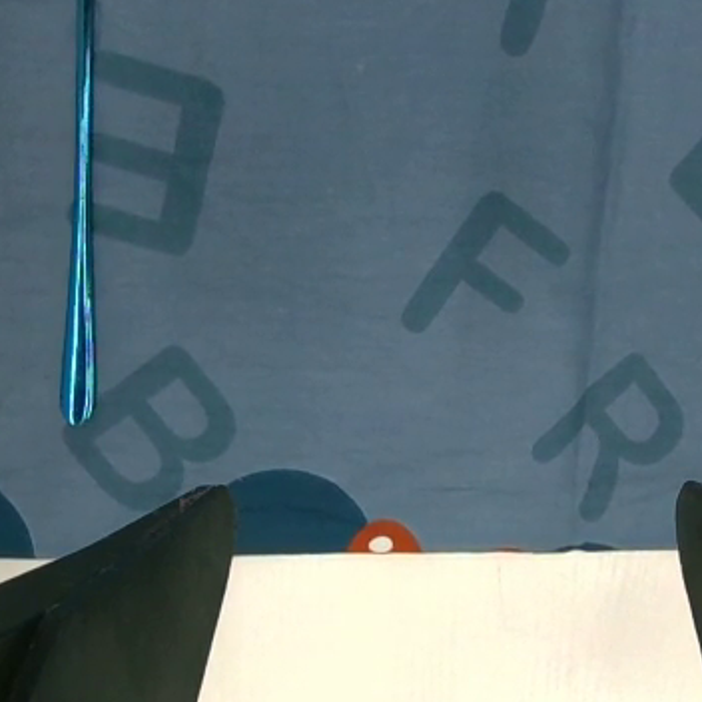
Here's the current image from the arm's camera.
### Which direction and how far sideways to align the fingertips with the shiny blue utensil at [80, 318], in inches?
Roughly 5.0 inches to the left.

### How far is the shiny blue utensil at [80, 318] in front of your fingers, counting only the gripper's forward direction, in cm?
Still 11.2 centimeters.

